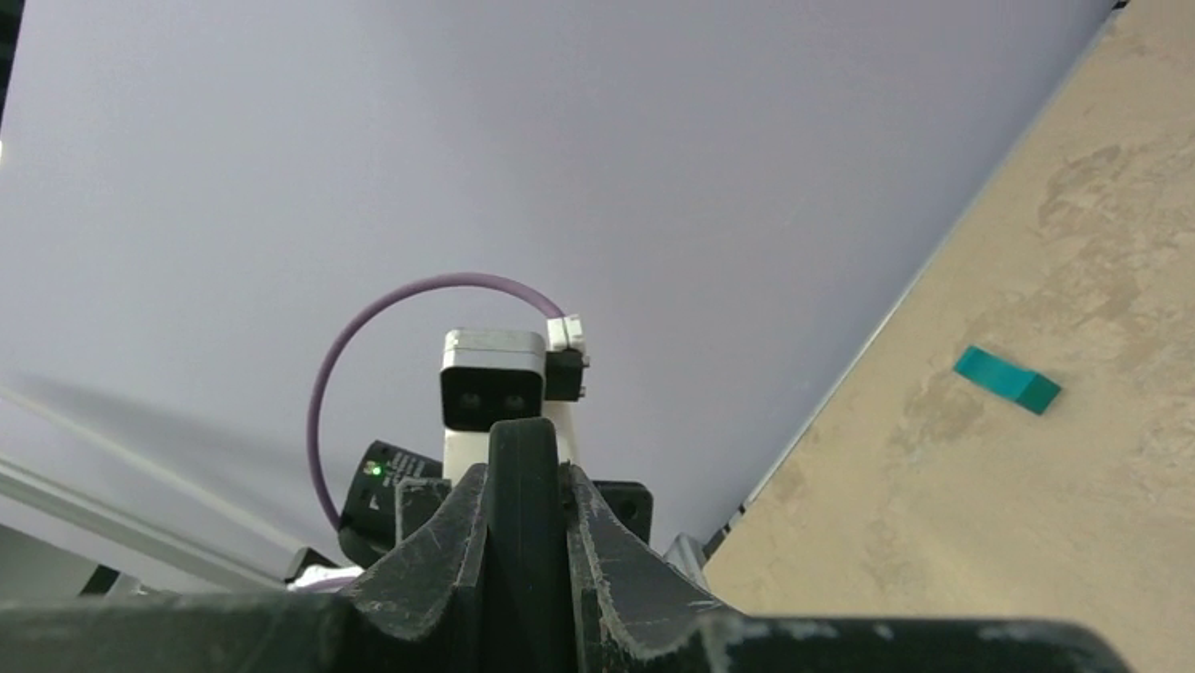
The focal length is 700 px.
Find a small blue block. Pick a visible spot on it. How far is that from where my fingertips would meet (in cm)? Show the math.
Where the fingertips would meet: at (525, 517), depth ≈ 14.8 cm
Small blue block: at (1014, 383), depth ≈ 50.5 cm
Forward = object depth - fingertip depth = 50.5 - 14.8 = 35.7 cm
Right of the fingertips ≈ 35.4 cm
Down from the fingertips ≈ -3.4 cm
Distance = sqrt(forward^2 + right^2 + down^2) = sqrt(35.7^2 + 35.4^2 + (-3.4)^2) = 50.4 cm
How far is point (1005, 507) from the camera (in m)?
0.486
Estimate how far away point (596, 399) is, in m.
0.813
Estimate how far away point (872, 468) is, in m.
0.628
